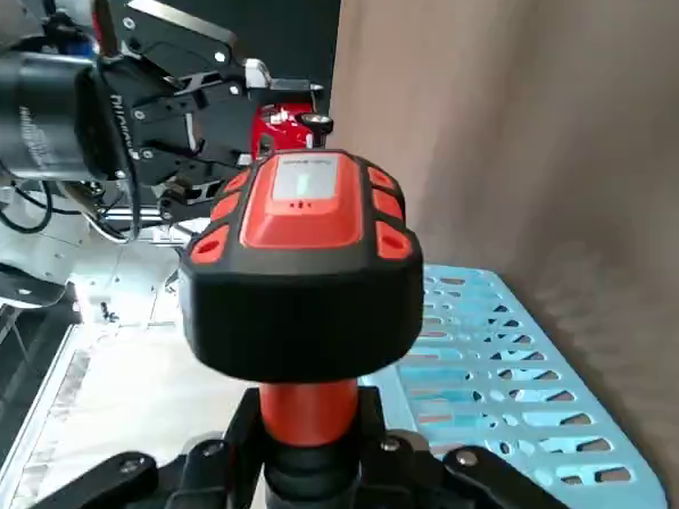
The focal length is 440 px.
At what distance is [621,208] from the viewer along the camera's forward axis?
0.294m

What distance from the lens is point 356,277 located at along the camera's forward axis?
109 mm

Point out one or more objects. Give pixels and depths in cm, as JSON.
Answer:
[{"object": "orange-and-black barcode scanner", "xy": [303, 261], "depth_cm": 11.1}]

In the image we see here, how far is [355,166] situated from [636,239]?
22.7 cm

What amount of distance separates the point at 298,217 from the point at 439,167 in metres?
0.485

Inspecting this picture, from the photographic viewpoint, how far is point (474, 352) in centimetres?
33.5

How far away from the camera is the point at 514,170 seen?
41.3cm

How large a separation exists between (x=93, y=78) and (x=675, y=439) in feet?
1.320

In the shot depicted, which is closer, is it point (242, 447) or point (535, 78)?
point (242, 447)

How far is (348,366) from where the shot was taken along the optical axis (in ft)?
0.368

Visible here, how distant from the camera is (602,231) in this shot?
0.310 m

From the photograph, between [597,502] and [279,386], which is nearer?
[279,386]

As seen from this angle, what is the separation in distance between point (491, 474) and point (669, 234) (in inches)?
9.43

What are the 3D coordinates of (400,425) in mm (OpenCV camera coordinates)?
(36, 100, 257)

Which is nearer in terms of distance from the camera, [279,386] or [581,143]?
[279,386]

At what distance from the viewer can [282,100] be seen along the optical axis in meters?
0.289

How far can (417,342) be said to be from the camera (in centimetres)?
32.6

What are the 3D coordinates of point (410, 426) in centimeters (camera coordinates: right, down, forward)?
(4.1, 10.1, 25.8)
